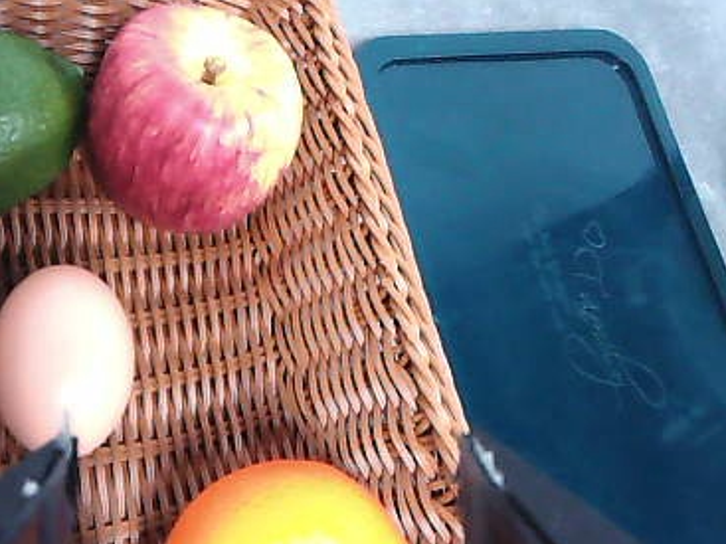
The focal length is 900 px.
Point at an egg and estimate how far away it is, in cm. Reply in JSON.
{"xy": [64, 333], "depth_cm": 27.0}
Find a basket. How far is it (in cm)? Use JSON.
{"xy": [287, 343], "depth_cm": 32.9}
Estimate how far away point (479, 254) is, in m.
0.384
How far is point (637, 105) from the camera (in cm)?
44.6
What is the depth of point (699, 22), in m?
0.490
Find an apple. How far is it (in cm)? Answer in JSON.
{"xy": [196, 105], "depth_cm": 27.6}
